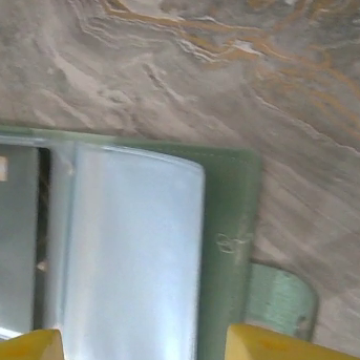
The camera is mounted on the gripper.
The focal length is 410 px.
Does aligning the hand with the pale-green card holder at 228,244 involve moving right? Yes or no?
Yes.

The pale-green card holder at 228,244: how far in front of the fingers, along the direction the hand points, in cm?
6.4cm.

